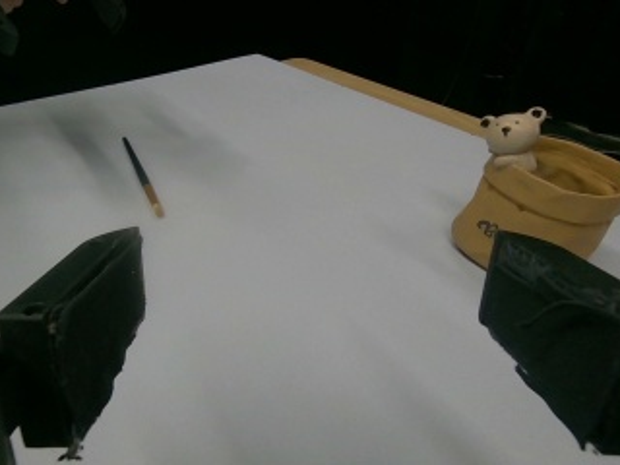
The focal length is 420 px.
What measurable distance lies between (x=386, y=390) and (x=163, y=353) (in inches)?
4.81

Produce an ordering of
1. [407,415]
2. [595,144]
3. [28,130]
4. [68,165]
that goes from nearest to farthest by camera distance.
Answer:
[407,415] → [68,165] → [28,130] → [595,144]

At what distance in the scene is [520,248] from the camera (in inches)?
3.27

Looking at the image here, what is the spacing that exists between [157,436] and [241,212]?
18.7 cm

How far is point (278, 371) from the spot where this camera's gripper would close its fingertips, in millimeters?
133

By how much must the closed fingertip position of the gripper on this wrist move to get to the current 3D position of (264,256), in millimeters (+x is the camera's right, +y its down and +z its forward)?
(-31, 11, 187)

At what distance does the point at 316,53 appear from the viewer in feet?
5.274

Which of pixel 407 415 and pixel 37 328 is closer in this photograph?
pixel 37 328

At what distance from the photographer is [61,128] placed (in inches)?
17.63

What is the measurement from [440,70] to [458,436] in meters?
1.554

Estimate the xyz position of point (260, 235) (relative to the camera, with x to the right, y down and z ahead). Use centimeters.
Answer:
(-3.8, 0.2, 31.8)

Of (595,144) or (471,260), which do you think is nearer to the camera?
(471,260)

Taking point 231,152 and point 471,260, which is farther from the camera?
point 231,152

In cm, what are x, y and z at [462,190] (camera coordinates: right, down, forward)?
(13.3, -3.7, 38.6)

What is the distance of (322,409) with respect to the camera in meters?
0.211

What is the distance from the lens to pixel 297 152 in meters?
0.429

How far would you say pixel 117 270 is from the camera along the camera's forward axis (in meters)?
0.076

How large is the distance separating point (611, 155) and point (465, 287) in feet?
6.331

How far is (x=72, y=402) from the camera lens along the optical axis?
63mm

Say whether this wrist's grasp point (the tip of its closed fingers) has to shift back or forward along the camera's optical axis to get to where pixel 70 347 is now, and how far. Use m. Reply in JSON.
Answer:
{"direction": "back", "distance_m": 0.051}

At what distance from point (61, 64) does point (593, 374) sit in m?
1.003

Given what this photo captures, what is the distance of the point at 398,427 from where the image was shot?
0.679ft

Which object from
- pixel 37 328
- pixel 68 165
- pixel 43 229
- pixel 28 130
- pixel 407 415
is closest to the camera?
pixel 37 328

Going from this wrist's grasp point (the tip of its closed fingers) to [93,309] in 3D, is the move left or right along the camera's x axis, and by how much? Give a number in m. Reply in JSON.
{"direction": "left", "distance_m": 0.034}

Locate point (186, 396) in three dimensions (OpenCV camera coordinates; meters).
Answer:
(-0.063, 0.084, 0.210)

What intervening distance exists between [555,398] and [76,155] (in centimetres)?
43.8

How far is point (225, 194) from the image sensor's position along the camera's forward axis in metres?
0.360
